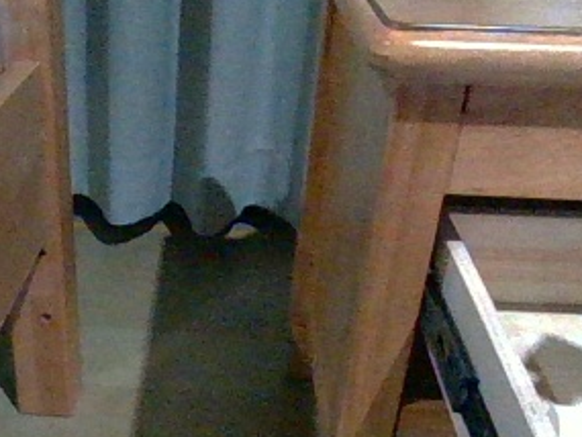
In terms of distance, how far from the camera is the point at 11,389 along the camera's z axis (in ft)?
2.77

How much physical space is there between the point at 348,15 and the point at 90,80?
64.5 cm

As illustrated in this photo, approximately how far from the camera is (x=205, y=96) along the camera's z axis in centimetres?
108.3

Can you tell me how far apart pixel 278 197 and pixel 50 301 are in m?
0.46

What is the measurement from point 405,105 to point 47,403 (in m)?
0.56

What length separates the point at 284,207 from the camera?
3.777 ft

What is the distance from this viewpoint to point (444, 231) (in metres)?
0.46

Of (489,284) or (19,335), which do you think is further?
(19,335)

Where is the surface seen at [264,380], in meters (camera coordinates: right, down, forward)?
(-0.030, 0.184, 0.914)

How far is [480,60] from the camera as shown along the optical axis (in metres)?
0.40

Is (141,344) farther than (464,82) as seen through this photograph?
Yes

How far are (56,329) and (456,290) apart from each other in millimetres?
478

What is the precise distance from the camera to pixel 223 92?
106.6cm

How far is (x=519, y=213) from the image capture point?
462 millimetres

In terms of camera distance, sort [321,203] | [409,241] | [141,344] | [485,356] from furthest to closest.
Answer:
1. [141,344]
2. [321,203]
3. [409,241]
4. [485,356]

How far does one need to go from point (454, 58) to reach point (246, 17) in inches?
26.04

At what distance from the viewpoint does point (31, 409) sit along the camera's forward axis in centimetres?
81.2

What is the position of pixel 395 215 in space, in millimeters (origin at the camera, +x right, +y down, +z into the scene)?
(55, -1, 448)

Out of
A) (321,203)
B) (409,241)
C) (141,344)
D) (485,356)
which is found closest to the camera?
(485,356)

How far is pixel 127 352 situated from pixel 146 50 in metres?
0.37

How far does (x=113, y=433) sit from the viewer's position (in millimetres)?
803

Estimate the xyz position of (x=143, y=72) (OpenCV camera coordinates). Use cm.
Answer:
(-18.6, -18.3, 103.0)

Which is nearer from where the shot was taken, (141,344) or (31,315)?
(31,315)
